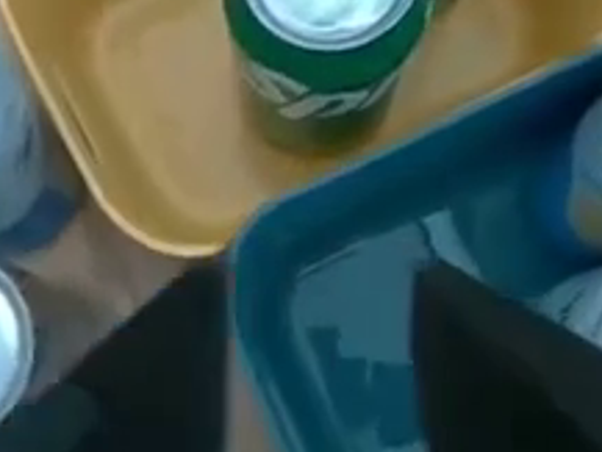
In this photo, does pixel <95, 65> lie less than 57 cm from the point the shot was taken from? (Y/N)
Y
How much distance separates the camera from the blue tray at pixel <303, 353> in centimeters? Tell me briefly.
Estimated at 36.0 cm.
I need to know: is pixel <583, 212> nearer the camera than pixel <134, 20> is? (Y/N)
Y
